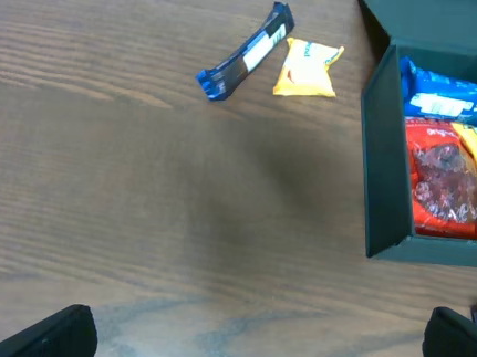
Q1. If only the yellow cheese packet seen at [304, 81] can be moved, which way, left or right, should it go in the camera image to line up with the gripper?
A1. Left.

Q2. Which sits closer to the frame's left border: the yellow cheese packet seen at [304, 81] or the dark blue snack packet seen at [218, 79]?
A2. The dark blue snack packet.

